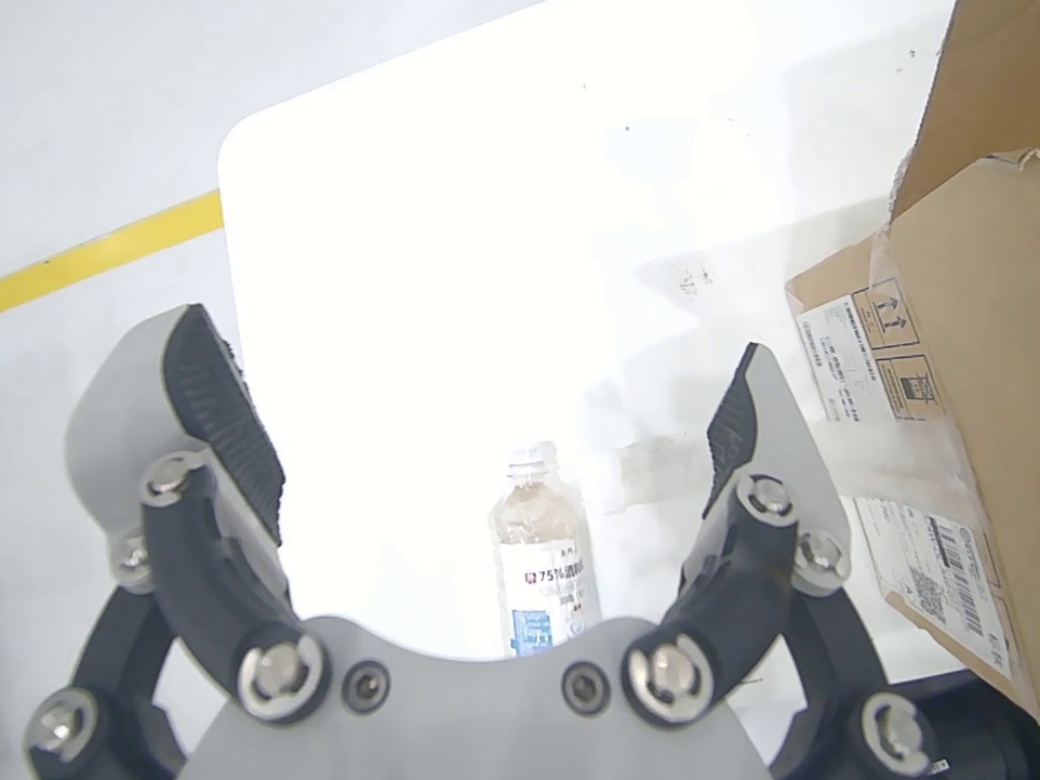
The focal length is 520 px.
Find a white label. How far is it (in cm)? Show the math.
Pixel: (545, 581)
Edges: (504, 600), (589, 592)
Span in pixels = √((589 - 504)² + (600 - 592)²) = 85 px
True span ≈ 6.0 cm
Distance = focal length × true span / span in pixels = 520 × 6.0 / 85 = 36.7 cm
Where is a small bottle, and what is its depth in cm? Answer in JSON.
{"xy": [540, 533], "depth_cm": 35.6}
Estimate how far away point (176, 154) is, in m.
1.28
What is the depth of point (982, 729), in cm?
58.4
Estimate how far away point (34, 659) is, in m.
1.22
